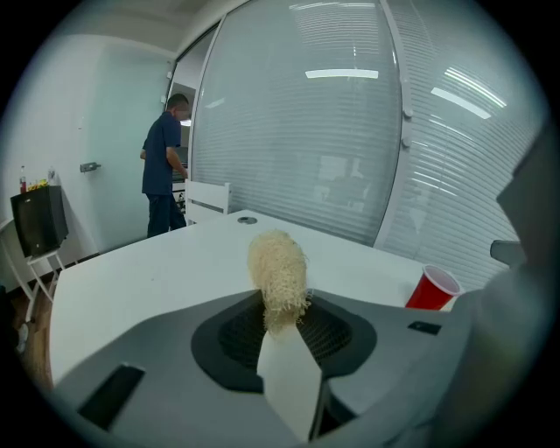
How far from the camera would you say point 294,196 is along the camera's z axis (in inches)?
19.33

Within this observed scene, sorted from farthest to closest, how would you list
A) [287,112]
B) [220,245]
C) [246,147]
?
[246,147]
[287,112]
[220,245]

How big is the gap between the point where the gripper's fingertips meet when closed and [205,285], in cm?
13.8

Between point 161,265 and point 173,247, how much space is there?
0.195 feet

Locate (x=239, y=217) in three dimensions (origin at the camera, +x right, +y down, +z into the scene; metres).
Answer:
(-0.137, -0.012, 0.445)

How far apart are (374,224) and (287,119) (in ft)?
1.587

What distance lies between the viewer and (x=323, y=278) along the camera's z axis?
218 mm

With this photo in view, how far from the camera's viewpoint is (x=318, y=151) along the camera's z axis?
1.334 feet

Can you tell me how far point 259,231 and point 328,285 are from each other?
0.750ft

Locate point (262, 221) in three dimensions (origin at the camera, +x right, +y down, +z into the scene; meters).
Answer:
(-0.055, 0.003, 0.433)

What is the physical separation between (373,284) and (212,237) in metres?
0.362

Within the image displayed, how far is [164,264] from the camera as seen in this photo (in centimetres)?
18.2

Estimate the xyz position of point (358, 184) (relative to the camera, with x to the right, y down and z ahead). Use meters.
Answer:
(0.255, -0.118, 0.377)

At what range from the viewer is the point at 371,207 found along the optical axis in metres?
0.375

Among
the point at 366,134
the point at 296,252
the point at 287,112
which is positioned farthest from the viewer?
the point at 287,112

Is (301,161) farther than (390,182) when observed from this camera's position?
Yes

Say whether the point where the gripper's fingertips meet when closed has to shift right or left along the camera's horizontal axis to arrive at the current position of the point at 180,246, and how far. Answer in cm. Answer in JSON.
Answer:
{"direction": "left", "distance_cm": 21.6}

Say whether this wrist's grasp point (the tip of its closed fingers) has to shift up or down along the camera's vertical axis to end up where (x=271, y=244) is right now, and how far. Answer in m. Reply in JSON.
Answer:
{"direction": "up", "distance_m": 0.033}

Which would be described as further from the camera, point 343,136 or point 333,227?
point 333,227

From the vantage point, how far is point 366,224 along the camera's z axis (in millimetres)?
395

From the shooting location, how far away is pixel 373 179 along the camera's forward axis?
35.1 centimetres

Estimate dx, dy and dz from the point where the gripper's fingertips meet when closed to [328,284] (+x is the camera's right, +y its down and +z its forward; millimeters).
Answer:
(77, 56, 95)

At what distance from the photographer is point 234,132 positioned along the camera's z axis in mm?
538

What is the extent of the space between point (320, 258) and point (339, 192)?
0.824ft

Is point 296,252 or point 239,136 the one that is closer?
point 296,252

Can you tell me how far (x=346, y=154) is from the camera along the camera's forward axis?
36.8 cm

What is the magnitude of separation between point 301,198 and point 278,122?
0.307 meters
